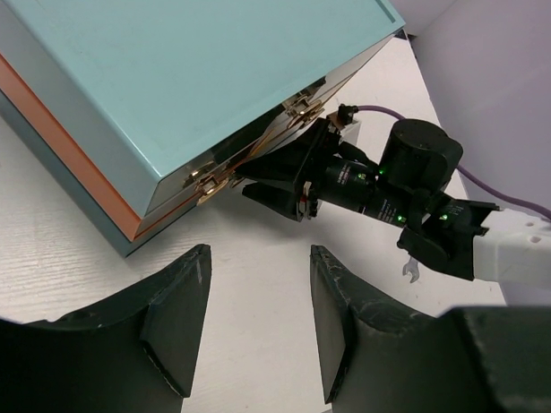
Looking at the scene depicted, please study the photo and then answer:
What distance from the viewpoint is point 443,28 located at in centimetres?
81.8

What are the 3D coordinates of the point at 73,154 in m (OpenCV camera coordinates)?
(-0.161, -0.041, 0.277)

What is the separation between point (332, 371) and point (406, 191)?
311 mm

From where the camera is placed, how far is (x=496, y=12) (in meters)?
0.719

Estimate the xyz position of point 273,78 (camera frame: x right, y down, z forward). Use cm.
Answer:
(-0.1, -9.5, 26.2)

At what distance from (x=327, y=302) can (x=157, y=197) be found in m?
0.161

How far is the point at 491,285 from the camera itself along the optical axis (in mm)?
673

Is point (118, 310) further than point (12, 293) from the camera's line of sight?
No

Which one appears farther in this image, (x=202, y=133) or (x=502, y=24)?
(x=502, y=24)

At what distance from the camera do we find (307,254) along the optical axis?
50.5cm

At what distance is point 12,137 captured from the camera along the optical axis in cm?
38.1

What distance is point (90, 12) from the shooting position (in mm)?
212

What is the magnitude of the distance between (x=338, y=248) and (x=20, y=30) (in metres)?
0.443

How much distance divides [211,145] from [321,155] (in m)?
0.213

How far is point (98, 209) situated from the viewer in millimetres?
394

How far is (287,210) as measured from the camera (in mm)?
443

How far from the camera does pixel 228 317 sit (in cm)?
42.4

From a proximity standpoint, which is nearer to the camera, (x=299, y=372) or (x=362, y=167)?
(x=362, y=167)

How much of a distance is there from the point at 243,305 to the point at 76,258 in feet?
0.649

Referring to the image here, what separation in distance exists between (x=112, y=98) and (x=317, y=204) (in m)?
0.286

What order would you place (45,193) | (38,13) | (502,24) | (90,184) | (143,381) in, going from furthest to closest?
(502,24), (45,193), (90,184), (38,13), (143,381)

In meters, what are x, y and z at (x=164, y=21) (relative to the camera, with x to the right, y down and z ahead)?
(-0.074, -0.123, 0.235)

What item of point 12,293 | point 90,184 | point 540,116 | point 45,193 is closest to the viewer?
point 90,184
